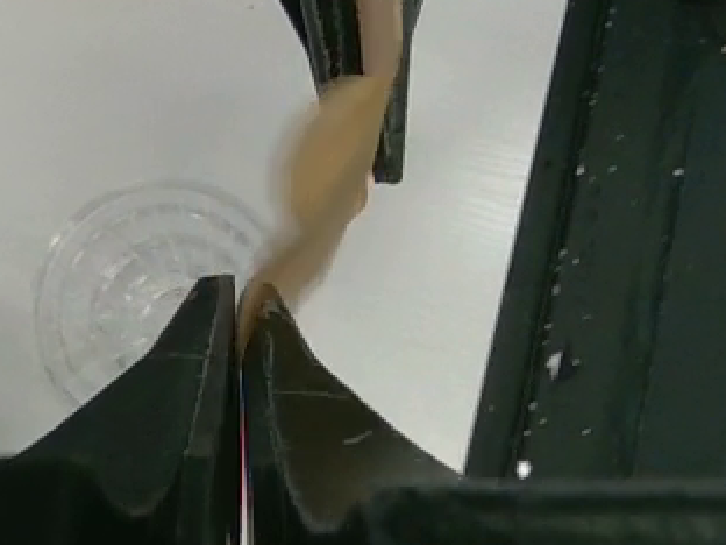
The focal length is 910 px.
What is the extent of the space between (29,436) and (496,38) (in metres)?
0.391

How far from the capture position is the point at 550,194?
58.8 centimetres

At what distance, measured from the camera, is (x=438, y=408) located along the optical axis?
1.842 feet

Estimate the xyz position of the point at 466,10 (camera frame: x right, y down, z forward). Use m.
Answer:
(0.068, -0.174, 0.606)

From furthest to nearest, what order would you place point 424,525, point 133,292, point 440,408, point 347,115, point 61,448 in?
point 440,408 → point 133,292 → point 347,115 → point 61,448 → point 424,525

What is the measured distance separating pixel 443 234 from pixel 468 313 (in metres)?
0.051

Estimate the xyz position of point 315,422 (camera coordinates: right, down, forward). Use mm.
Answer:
(-5, 14, 90)

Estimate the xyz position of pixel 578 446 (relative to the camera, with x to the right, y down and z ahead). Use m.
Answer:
(0.122, 0.099, 0.558)

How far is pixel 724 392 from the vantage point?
1.860ft

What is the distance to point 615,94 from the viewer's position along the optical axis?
1.959 feet

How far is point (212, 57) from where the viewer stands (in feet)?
1.937

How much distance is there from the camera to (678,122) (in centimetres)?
59.5

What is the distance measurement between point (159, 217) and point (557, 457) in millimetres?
294

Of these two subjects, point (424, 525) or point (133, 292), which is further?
point (133, 292)

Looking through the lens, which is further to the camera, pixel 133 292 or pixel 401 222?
pixel 401 222

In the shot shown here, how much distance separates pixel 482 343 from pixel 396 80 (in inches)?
16.87

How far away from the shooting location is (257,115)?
58.5 centimetres

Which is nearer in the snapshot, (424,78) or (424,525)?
(424,525)

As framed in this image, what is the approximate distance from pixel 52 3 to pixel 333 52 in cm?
51.0

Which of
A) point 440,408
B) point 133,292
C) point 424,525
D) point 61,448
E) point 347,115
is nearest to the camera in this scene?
point 424,525

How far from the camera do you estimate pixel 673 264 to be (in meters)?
0.579

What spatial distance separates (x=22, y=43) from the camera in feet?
1.920

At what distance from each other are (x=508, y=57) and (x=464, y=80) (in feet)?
0.109
